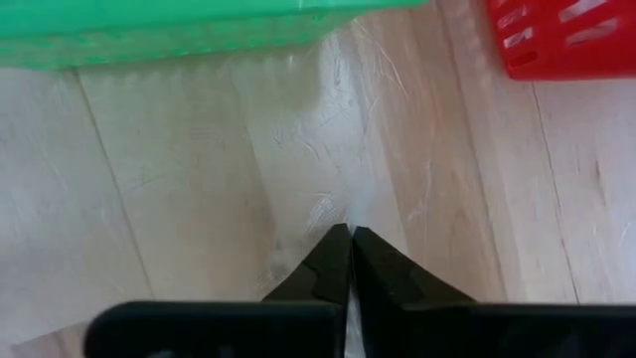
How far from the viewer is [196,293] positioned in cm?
10.9

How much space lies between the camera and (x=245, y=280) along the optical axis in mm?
111

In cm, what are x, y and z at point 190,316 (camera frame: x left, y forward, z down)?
(1.4, 3.5, 1.5)

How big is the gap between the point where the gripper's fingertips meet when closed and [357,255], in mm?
22

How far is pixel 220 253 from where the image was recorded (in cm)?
10.9

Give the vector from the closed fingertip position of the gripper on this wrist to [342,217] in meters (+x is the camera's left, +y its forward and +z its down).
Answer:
(0.002, 0.007, -0.005)

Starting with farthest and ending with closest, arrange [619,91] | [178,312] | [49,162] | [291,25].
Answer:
[619,91]
[49,162]
[291,25]
[178,312]

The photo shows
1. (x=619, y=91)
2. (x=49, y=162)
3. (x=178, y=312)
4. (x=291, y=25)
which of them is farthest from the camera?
(x=619, y=91)

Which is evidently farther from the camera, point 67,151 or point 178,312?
point 67,151

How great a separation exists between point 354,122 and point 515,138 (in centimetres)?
6.5

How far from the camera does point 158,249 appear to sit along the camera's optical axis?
0.348ft

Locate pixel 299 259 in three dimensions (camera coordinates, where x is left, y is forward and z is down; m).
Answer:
(0.007, 0.114, 0.028)

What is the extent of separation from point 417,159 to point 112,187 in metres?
0.105

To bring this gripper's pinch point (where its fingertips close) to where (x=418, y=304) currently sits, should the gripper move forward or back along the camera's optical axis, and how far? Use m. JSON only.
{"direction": "back", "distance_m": 0.052}

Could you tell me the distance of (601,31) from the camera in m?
0.083

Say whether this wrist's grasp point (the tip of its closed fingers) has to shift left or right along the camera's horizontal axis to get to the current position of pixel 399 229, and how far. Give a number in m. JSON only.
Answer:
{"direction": "right", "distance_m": 0.020}

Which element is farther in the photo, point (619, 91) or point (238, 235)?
point (619, 91)

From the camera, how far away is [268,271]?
112mm

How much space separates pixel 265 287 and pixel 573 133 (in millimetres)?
136

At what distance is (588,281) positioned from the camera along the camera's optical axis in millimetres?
135

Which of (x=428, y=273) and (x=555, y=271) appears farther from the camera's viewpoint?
(x=555, y=271)

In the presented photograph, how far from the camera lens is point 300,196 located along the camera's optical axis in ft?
0.370

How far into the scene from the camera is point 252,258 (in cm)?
11.1

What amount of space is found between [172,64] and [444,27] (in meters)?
0.097

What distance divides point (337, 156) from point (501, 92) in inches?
2.72

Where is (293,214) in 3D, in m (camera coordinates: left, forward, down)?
(0.009, 0.113, 0.012)

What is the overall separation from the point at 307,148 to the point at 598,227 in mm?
127
